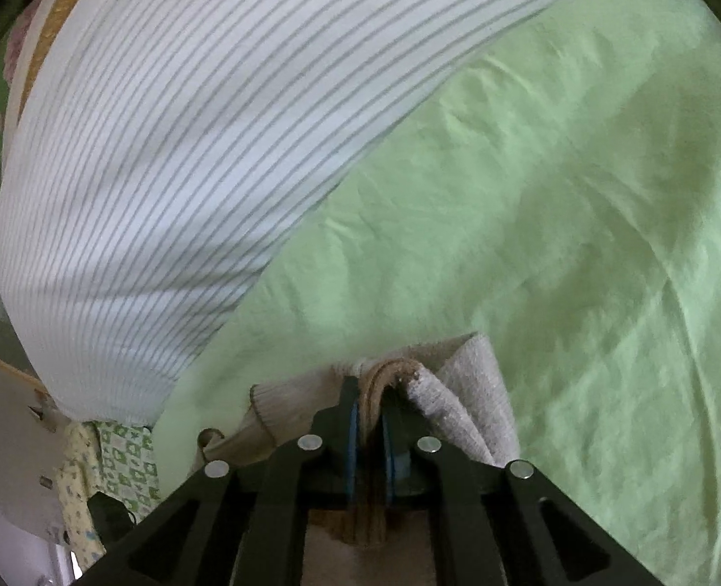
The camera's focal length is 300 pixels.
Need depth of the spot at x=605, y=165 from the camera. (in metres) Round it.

0.08

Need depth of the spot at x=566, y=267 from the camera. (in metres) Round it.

0.09

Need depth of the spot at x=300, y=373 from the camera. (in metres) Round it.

0.19

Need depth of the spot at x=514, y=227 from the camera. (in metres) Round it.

0.11

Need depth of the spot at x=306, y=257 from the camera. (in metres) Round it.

0.17

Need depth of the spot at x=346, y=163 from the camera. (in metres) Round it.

0.16

